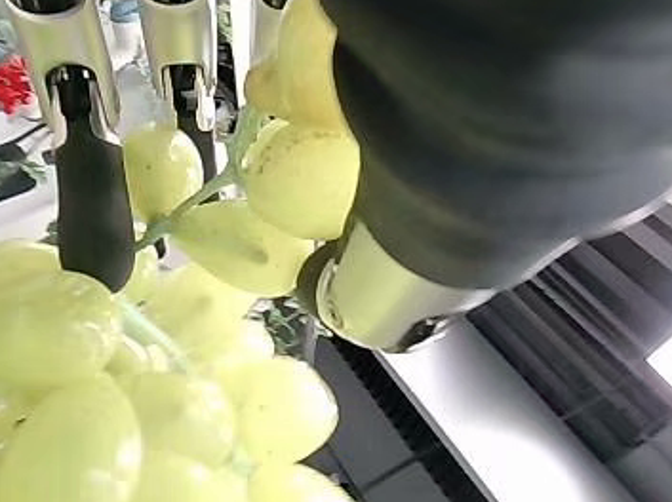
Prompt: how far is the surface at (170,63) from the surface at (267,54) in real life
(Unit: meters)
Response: about 0.034 meters

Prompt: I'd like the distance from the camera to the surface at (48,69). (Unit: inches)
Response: about 4.8 inches

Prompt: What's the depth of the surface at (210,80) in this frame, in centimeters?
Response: about 15.5 centimeters

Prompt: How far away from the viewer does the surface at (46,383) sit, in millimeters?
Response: about 95 millimeters

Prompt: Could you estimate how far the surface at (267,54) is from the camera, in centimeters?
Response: about 12.5 centimeters

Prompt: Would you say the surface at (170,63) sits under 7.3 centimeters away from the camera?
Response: no

